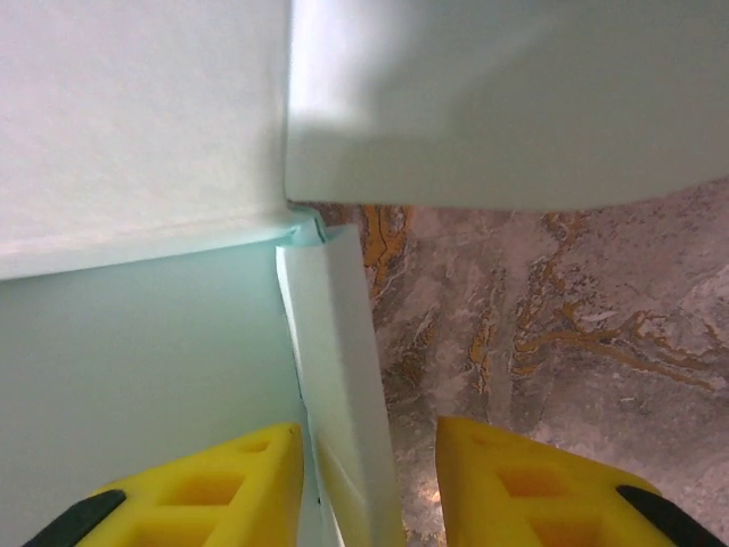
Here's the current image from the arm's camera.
Along the viewing direction, how far away is the spot at pixel (x=297, y=136) (cm)?

The estimated depth of the spot at pixel (x=297, y=136) from the camera is 9.0 cm.

Does the camera see the spot at pixel (x=212, y=519) from a shorter distance than the spot at pixel (x=464, y=333)? Write 1 for yes and 0 for no.

1

Which of the spot at pixel (x=114, y=458) or the spot at pixel (x=210, y=480) is the shorter distance from the camera?

Between the spot at pixel (x=210, y=480) and the spot at pixel (x=114, y=458), the nearer to the camera turns out to be the spot at pixel (x=210, y=480).

